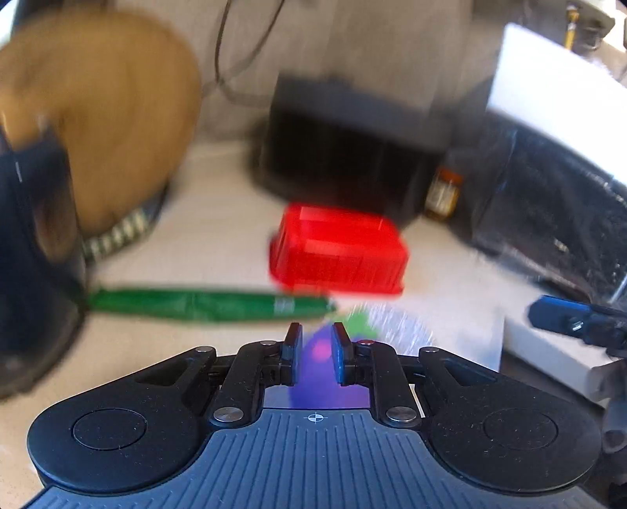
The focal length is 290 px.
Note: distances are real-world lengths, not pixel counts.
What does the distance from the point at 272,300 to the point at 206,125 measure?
419 mm

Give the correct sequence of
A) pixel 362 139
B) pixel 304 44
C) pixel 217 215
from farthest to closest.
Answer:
pixel 304 44, pixel 217 215, pixel 362 139

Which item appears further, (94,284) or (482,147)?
(482,147)

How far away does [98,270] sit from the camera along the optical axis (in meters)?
0.282

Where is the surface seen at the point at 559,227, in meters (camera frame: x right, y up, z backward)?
(0.438, 0.058, -0.383)

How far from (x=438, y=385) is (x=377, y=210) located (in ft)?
1.272

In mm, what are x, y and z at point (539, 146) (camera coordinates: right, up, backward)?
(381, 192, -358)

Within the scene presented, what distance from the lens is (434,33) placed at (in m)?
0.478

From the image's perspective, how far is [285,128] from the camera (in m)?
0.440

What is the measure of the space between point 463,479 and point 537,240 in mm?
544

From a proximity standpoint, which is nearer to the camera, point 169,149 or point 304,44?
point 169,149

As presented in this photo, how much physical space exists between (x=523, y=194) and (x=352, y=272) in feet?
1.184

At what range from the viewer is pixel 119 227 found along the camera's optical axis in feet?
1.020

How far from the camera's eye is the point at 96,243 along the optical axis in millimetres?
290

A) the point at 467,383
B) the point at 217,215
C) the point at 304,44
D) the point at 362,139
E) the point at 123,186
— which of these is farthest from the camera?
the point at 304,44

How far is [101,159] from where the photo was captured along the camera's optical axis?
270 millimetres

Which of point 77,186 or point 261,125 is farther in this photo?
point 261,125

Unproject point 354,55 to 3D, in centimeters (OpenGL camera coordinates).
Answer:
(10.0, 52.4, -60.8)

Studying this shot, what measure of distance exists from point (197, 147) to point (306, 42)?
1.268 ft

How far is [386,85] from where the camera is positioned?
0.604 m

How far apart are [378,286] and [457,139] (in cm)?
56.0

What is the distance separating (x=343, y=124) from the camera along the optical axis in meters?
0.381

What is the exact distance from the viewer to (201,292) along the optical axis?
0.265 meters
